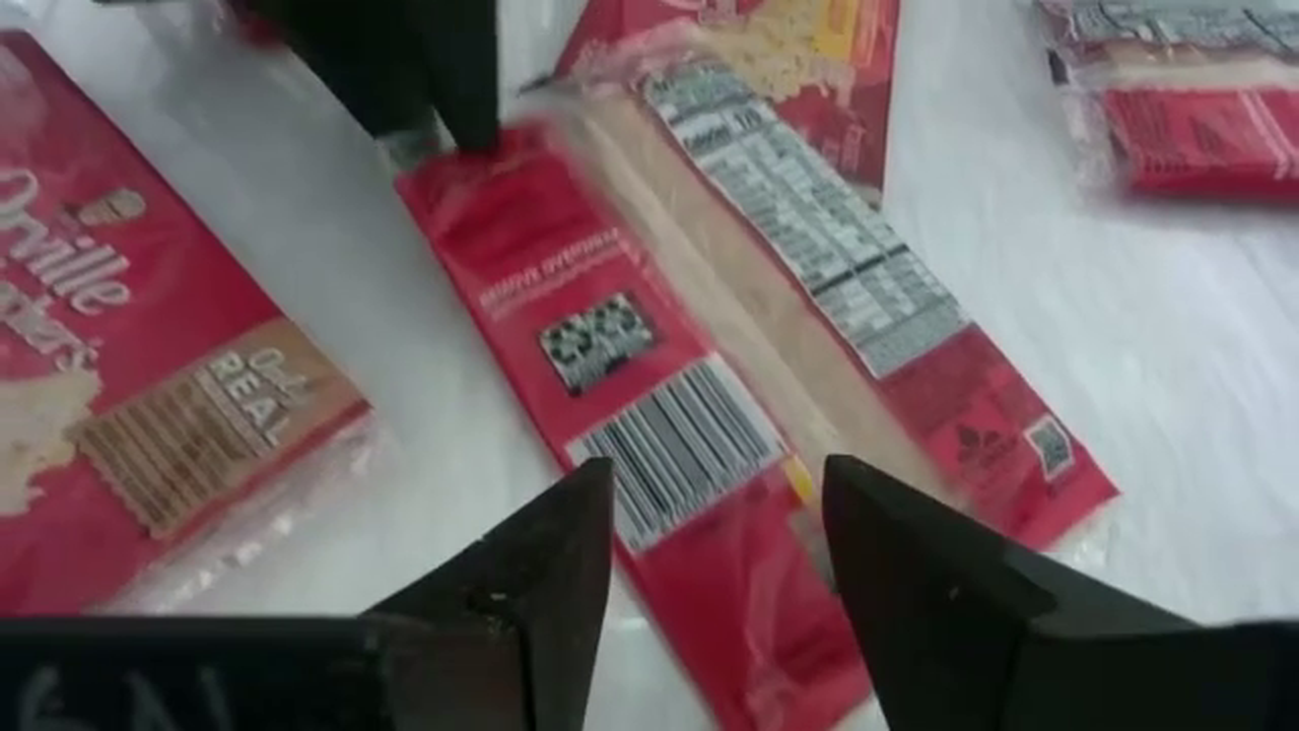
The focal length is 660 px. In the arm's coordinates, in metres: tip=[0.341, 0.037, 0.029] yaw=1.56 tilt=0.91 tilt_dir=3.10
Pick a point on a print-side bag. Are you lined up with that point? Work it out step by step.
Print-side bag: at (727, 336)
Spot straight below the gripper: (701, 525)
Error right in the picture ≈ 0.008 m
Error up in the picture ≈ 0.043 m
Picture right, in the arm's axes = (cos(yaw), sin(yaw)) = (cos(1.56), sin(1.56)) = (0.011, 1.000)
Picture up, in the arm's axes = (-sin(yaw), cos(yaw)) = (-1.000, 0.011)
Move = error right · picture right + error up · picture up = 0.008 · (0.011, 1.000) + 0.043 · (-1.000, 0.011) = (-0.043, 0.008) m
Goal = tip + move = (0.341, 0.037) + (-0.043, 0.008) = (0.298, 0.045) m
Length of the move = √((-0.043)² + 0.008²) = 0.044 m
Lined up (within 0.02 m)? 0.044 ≥ 0.02, so no
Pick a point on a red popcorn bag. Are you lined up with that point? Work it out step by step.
Red popcorn bag: at (173, 394)
Spot straight below the gripper: (701, 525)
Error right in the picture ≈ -0.106 m
Error up in the picture ≈ 0.023 m
Picture right, in the arm's axes = (cos(yaw), sin(yaw)) = (cos(1.56), sin(1.56)) = (0.011, 1.000)
Picture up, in the arm's axes = (-sin(yaw), cos(yaw)) = (-1.000, 0.011)
Move = error right · picture right + error up · picture up = -0.106 · (0.011, 1.000) + 0.023 · (-1.000, 0.011) = (-0.024, -0.106) m
Goal = tip + move = (0.341, 0.037) + (-0.024, -0.106) = (0.317, -0.069) m
Length of the move = √((-0.024)² + (-0.106)²) = 0.109 m
Lined up (within 0.02 m)? 0.109 ≥ 0.02, so no
